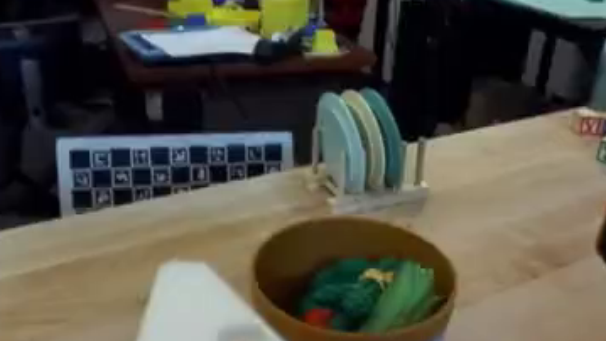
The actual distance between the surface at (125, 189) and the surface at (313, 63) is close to 60 centimeters.
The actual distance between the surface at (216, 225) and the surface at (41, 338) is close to 21 centimeters.
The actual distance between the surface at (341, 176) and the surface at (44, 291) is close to 31 centimeters.
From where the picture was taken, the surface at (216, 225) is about 65 centimeters away.
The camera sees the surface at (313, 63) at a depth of 165 centimeters.
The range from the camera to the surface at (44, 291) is 54 centimeters.
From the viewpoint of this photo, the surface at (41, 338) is 48 centimeters away.
